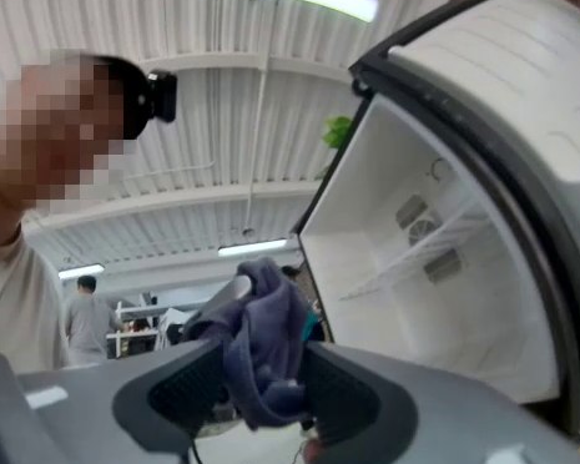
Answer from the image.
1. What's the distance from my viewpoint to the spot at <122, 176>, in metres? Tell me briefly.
Maybe 1.69 m.
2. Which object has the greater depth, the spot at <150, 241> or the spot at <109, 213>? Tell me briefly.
The spot at <150, 241> is further away.
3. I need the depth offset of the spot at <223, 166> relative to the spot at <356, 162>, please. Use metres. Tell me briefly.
About 1.84 m further away.
